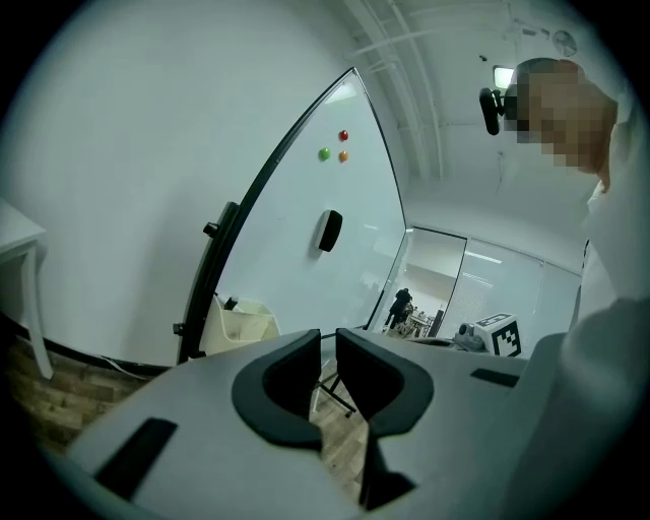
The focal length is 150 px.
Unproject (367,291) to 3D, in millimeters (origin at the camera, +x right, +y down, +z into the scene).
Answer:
(258, 209, 925)

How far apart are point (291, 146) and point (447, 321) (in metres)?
2.277

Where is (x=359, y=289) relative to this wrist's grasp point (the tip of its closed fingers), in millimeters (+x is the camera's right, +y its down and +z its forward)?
(173, 119, 705)

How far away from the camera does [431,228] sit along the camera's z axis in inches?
77.87

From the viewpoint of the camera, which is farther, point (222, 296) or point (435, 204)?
point (435, 204)

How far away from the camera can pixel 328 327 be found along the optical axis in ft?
2.242

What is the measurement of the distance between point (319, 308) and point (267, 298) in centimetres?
25.0

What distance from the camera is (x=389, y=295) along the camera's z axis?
4.216 feet

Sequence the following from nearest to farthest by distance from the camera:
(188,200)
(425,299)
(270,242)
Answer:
(270,242)
(188,200)
(425,299)

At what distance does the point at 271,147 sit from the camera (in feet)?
2.589

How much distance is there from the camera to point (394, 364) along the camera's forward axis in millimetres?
63

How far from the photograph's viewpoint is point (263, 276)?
0.347 metres

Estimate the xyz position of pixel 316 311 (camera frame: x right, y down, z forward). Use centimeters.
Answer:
(-3.6, 20.0, 56.1)

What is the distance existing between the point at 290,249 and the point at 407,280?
218.0cm

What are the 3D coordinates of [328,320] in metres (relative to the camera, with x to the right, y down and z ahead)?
(0.012, 0.280, 0.662)

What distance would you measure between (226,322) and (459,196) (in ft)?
9.511

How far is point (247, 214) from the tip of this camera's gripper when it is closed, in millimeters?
241

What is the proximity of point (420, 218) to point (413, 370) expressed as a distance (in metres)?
2.592

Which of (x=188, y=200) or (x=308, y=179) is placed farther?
(x=188, y=200)

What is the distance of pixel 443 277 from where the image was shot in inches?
70.57

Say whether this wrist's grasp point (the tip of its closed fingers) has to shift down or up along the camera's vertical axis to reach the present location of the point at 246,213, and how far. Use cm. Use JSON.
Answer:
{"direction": "up", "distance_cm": 13.2}

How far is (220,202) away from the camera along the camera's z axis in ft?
2.301

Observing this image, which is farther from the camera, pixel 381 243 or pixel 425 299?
pixel 425 299

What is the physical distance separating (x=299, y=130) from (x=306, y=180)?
117 mm

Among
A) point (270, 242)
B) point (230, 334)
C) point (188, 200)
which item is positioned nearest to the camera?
point (230, 334)

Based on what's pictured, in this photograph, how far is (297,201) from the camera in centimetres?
35.5

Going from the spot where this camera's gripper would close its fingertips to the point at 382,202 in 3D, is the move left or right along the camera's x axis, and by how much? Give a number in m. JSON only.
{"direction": "right", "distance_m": 0.274}
